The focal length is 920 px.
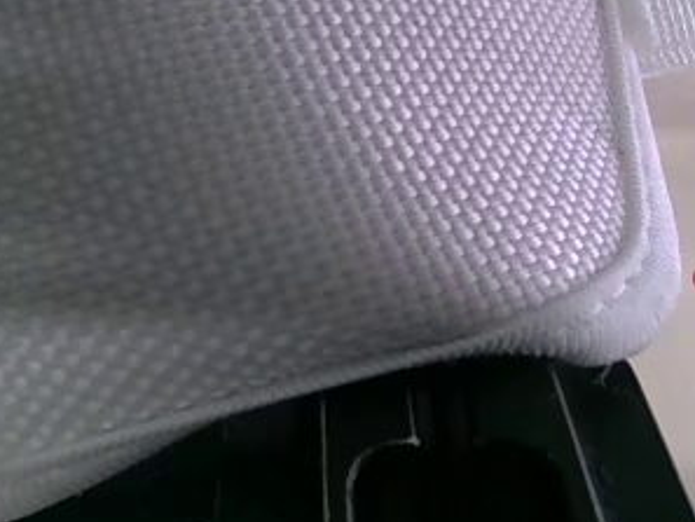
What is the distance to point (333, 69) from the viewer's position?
0.200ft

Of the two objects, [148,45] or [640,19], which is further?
[640,19]

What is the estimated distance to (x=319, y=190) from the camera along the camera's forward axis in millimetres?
61

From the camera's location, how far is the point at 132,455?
0.215 feet

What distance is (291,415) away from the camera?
6.6 centimetres

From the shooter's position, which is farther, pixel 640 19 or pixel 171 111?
pixel 640 19

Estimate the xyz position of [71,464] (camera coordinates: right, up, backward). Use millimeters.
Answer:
(-19, -14, -65)

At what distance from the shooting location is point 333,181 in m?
0.060

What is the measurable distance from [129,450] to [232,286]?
1.4cm

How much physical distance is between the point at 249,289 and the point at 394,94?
0.016m

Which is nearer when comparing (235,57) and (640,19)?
(235,57)

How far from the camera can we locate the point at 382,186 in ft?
0.199

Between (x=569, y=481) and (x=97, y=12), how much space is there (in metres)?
0.043

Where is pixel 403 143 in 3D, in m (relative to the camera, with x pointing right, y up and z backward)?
(0.004, 0.008, -0.061)

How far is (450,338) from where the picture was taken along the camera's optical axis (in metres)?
0.063

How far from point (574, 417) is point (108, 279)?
0.033 meters

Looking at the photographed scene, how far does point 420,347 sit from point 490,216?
0.40 inches

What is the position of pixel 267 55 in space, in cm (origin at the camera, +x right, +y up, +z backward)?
(-0.5, 1.4, -6.0)

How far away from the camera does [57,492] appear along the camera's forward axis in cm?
6.7

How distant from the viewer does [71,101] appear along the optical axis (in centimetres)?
6.1
